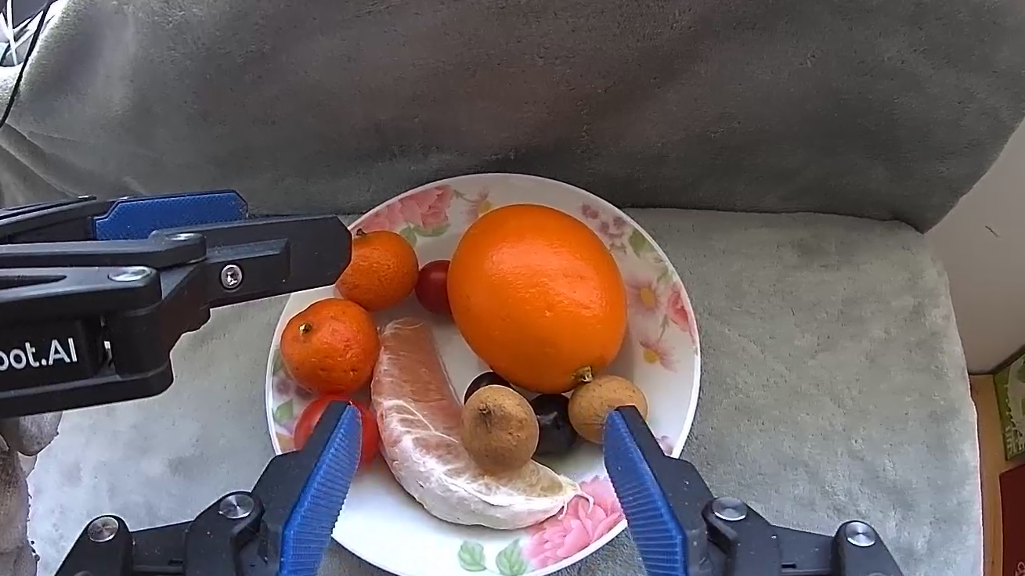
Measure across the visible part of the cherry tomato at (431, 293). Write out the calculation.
Physical size ≈ 2.3 cm
Endpoints: (431, 261), (432, 312)
Apparent size = √((432 − 431)² + (312 − 261)²) = 51 px
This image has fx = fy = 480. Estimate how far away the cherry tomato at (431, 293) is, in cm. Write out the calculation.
Depth = focal length × physical size ÷ apparent size = 480 × 2.3 ÷ 51 = 21.6 cm
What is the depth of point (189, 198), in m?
0.15
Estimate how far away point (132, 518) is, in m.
0.20
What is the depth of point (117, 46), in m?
0.16
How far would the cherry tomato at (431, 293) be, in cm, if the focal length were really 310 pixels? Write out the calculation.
Depth = focal length × physical size ÷ apparent size = 310 × 2.3 ÷ 51 = 14.0 cm
